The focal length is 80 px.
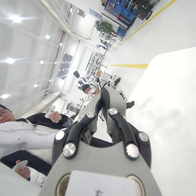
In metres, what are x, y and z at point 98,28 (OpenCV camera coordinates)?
(0.025, -4.245, 4.713)

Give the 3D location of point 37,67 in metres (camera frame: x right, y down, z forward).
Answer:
(-3.538, -1.809, 4.878)

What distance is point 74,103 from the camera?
6.85 metres

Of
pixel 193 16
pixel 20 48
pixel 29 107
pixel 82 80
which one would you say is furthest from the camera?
pixel 29 107

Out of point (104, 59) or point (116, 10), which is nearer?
point (116, 10)

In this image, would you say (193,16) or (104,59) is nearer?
(193,16)

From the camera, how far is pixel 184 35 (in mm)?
1064

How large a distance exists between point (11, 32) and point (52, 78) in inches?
135.59

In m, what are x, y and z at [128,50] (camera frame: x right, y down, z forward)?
(1.194, -1.858, 3.006)

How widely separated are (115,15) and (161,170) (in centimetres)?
583.1

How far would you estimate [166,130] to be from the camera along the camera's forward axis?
0.948 feet

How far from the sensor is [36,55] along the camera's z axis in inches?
178.04

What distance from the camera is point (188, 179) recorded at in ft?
0.67

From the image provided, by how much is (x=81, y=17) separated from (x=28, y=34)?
383.6cm

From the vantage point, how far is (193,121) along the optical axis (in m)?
0.23

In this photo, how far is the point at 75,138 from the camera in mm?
69

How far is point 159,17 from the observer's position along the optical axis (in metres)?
1.84

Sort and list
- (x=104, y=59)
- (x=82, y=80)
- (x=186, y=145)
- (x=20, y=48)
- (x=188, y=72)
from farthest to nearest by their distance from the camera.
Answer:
(x=104, y=59) > (x=20, y=48) > (x=82, y=80) > (x=188, y=72) > (x=186, y=145)

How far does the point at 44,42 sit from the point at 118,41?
4.40 m

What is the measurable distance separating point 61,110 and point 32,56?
3896mm

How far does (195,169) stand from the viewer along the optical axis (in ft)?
0.65

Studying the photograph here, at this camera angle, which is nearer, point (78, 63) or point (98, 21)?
point (98, 21)

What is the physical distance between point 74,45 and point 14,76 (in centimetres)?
420.7
